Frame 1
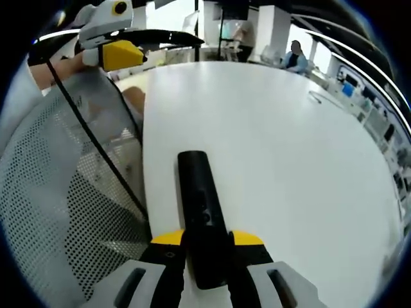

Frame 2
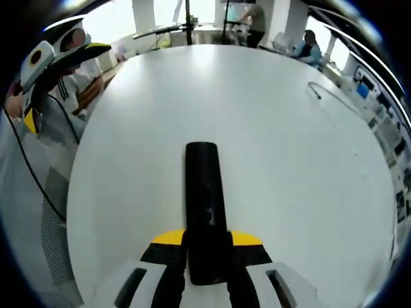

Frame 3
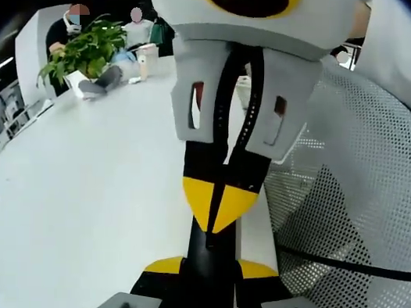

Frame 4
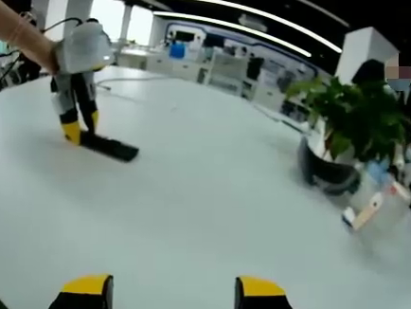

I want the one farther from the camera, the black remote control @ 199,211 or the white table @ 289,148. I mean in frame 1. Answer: I'd go with the white table.
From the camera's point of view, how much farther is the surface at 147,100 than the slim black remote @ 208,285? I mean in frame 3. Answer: 29.6 cm behind.
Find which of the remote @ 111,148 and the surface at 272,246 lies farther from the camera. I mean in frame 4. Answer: The remote @ 111,148 is farther.
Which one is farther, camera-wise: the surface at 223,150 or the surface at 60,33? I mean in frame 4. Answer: The surface at 60,33 is the farther one.
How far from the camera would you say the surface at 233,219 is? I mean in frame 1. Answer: Maybe 13.0 cm.
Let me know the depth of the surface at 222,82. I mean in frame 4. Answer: I'd say 243.7 cm.
